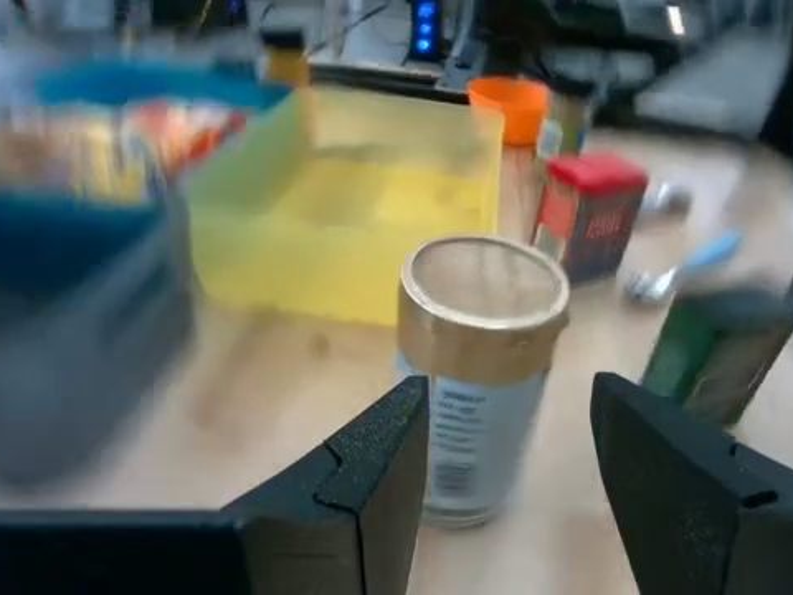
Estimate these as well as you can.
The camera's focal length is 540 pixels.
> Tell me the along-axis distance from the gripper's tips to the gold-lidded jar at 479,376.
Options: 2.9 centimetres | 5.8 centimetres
5.8 centimetres
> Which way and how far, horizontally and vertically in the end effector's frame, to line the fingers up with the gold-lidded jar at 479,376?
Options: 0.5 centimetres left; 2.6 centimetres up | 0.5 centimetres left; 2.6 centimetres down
0.5 centimetres left; 2.6 centimetres down
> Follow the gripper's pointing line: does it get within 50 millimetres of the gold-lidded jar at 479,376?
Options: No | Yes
Yes
